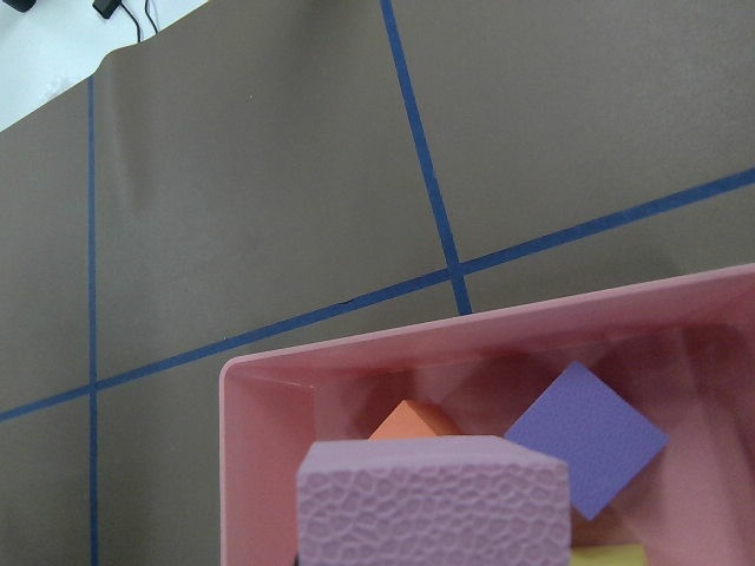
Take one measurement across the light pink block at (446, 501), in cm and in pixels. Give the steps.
Physical size ≈ 4.8 cm
Opposite edges: (299, 501), (569, 501)
Size in the image = 569 - 299 = 270 px
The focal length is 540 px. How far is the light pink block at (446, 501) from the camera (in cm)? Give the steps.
Distance from the camera = focal length * physical size / size in the image = 540 * 4.8 / 270 = 9.6 cm
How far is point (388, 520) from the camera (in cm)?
9.5
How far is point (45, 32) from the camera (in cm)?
96.8
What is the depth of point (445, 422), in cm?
36.8
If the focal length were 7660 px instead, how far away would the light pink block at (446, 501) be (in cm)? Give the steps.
Distance from the camera = focal length * physical size / size in the image = 7660 * 4.8 / 270 = 136.2 cm
